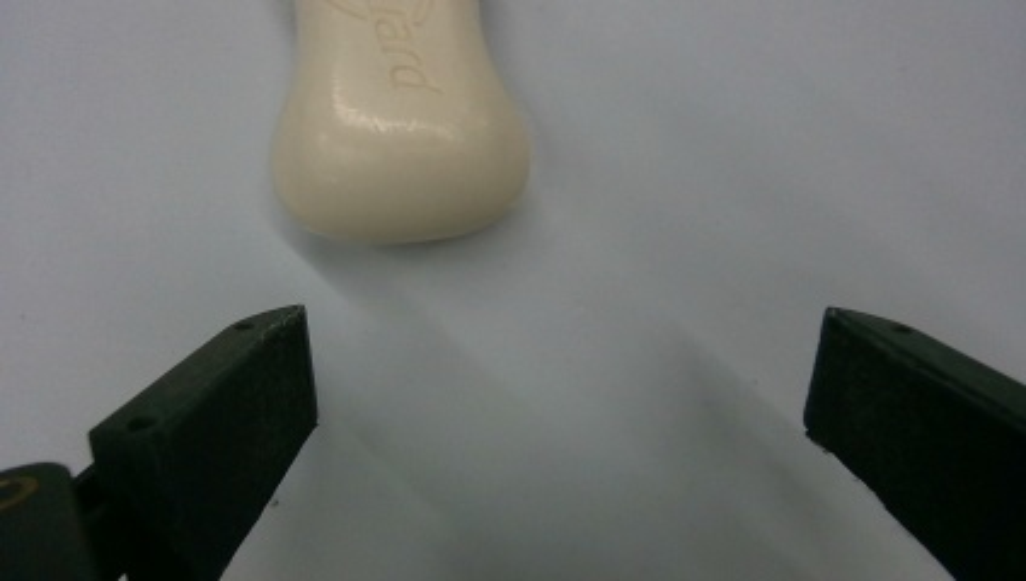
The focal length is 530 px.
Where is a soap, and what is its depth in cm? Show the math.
Position in the image: (400, 134)
Edges: (279, 122), (523, 122)
Span in pixels = 523 - 279 = 244 px
Actual span ≈ 4.8 cm
Depth = focal length × actual span / span in pixels = 530 × 4.8 / 244 = 10.4 cm
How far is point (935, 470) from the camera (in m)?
0.07
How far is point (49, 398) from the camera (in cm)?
10.3
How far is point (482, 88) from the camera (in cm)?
10.3
